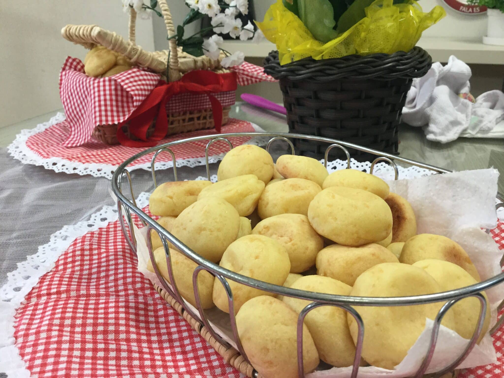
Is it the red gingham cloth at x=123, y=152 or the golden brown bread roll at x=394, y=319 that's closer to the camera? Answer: The golden brown bread roll.
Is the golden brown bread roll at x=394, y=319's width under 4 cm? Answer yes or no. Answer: No.
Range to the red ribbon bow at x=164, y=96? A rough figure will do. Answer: 79 cm.
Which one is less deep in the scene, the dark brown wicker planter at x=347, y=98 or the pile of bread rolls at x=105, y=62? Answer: The dark brown wicker planter.
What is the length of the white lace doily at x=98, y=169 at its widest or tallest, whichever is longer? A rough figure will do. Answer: 31 cm.
